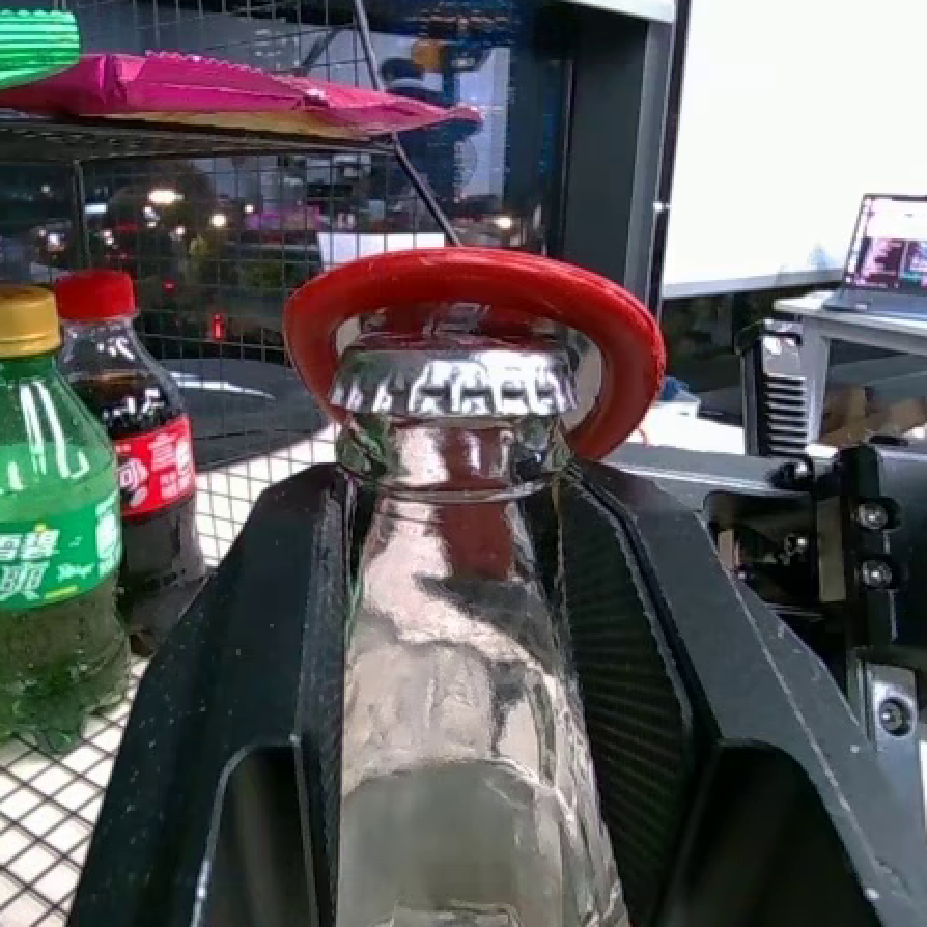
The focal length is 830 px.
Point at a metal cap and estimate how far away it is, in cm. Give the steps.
Location: (392, 376)
Edge pixels: (336, 376), (571, 376)
Apparent span = 571 - 336 = 235 px
Real span: about 2.7 cm
Depth = focal length * real span / apparent span = 830 * 2.7 / 235 = 9.5 cm
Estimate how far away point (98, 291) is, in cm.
31.9
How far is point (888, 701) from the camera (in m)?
0.14
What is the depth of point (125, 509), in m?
0.33
